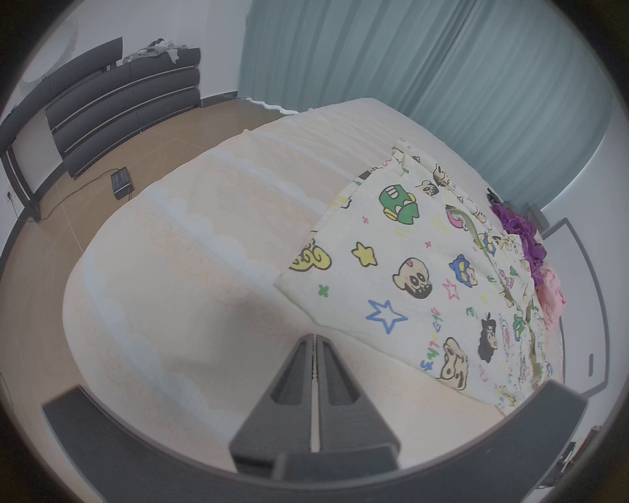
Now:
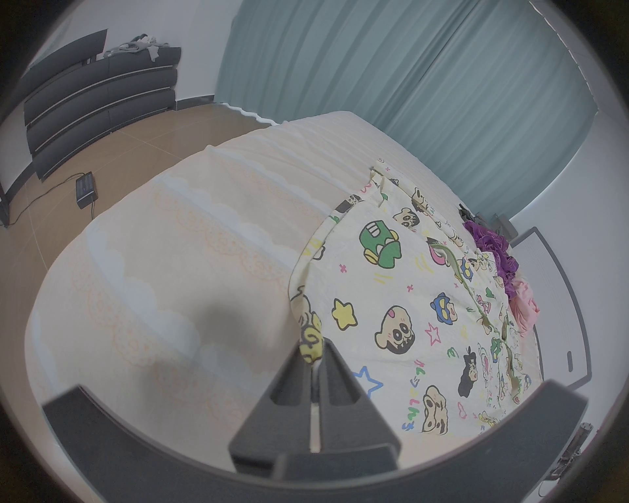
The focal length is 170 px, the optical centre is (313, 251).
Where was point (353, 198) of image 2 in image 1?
[375, 169]
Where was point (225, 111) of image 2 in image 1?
[249, 106]
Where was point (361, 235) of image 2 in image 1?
[380, 196]
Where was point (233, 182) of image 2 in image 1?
[271, 154]
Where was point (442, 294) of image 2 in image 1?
[461, 256]
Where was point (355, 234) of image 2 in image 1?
[376, 195]
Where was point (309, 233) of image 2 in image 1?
[335, 192]
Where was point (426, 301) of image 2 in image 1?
[445, 260]
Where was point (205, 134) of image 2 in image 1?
[232, 128]
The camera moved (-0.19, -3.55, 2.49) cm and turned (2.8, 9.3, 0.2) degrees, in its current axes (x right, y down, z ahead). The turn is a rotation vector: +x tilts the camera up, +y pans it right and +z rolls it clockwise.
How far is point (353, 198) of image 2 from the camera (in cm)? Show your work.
In image 1: (375, 169)
Lens distortion: too large to triangulate
Depth ≈ 20.6 cm
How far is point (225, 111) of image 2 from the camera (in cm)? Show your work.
In image 1: (249, 106)
Lens distortion: too large to triangulate
Depth ≈ 121.2 cm
